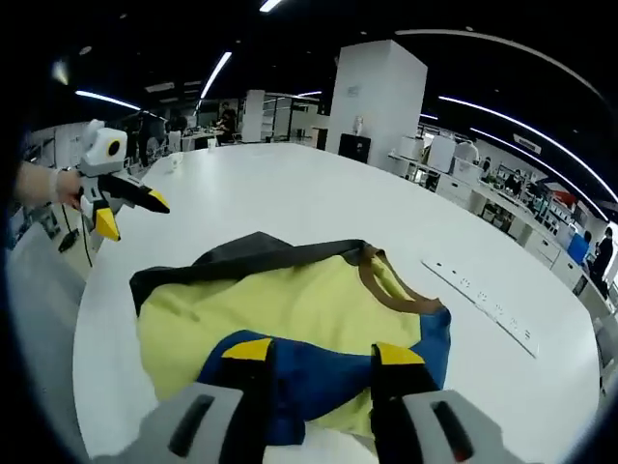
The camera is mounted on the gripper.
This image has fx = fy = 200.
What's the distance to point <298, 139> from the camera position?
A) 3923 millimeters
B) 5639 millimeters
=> B) 5639 millimeters
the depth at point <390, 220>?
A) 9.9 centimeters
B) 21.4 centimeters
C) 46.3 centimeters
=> C) 46.3 centimeters
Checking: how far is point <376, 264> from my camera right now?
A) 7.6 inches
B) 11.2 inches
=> B) 11.2 inches
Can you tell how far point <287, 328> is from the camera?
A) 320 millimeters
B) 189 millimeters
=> B) 189 millimeters
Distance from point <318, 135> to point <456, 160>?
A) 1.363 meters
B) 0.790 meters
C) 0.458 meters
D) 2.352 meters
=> D) 2.352 meters
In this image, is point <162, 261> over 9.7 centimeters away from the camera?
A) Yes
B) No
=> A) Yes
